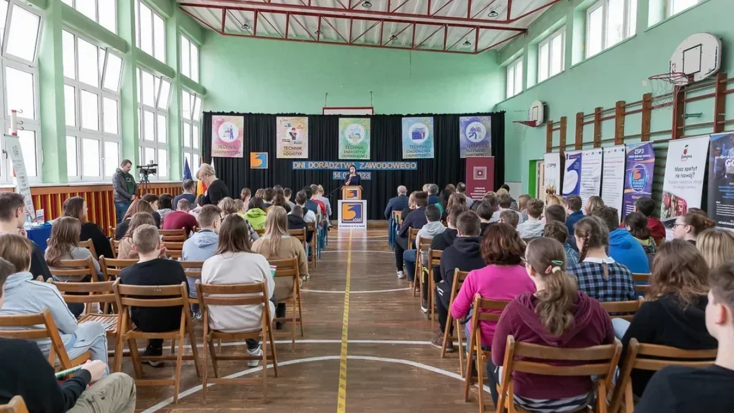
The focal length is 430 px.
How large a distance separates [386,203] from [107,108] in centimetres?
810

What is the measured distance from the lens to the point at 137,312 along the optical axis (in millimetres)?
2861

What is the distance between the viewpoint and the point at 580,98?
934 centimetres

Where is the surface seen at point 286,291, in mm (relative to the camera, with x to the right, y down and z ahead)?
(-698, 738, 3766)

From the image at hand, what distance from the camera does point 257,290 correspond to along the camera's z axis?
278cm

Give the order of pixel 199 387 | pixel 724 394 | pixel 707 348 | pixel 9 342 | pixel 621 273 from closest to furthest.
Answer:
pixel 724 394 → pixel 9 342 → pixel 707 348 → pixel 621 273 → pixel 199 387

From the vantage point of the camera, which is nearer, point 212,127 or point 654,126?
point 654,126

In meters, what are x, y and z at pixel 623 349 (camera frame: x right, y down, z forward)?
(1.10, 0.61, 1.86)

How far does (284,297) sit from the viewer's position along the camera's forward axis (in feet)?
12.5

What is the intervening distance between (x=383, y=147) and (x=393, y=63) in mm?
3015

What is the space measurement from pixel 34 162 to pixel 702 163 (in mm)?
10065

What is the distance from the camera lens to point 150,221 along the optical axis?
13.3ft

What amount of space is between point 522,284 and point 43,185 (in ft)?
24.0

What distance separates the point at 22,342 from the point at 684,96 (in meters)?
7.90

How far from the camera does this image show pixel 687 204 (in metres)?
5.92

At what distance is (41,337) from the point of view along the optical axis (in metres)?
2.10

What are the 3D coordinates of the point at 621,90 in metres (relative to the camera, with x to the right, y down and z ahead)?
(4.63, -2.11, 7.89)

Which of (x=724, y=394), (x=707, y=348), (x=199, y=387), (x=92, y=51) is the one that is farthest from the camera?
(x=92, y=51)

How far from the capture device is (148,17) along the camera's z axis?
10969mm

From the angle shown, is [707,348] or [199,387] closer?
[707,348]

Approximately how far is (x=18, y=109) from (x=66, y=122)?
1.49 metres

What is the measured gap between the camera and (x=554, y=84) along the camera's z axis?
34.5 ft

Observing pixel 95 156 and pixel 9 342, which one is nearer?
pixel 9 342
